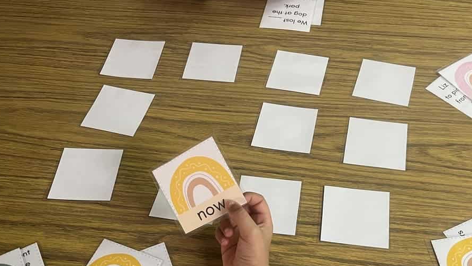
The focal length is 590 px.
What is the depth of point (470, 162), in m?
0.676
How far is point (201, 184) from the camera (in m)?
0.620
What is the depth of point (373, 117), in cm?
71.4
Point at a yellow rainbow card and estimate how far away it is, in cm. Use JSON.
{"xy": [198, 185], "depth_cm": 62.1}
